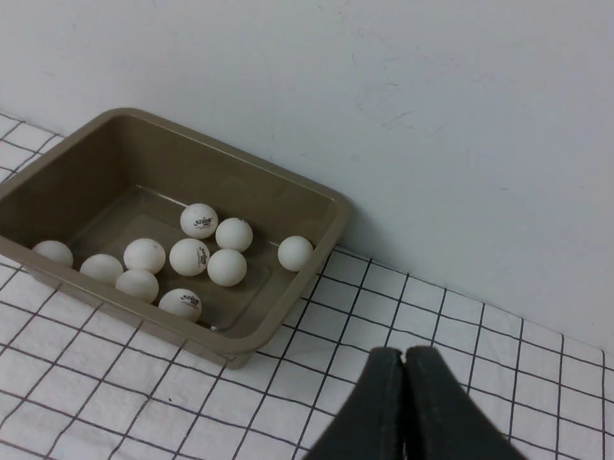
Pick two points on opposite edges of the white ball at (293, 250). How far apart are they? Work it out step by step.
Physical size ≈ 4.0 cm
Endpoints: (284, 266), (303, 237)
Apparent size = √((303 - 284)² + (266 - 237)²) = 35 px
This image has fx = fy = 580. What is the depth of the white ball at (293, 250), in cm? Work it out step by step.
Depth = focal length × physical size / apparent size = 580 × 4.0 / 35 = 66.3 cm
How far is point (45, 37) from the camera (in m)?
0.638
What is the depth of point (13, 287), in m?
0.590
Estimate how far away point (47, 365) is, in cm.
53.9
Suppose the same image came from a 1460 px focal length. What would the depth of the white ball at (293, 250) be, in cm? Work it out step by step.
Depth = focal length × physical size / apparent size = 1460 × 4.0 / 35 = 166.9 cm
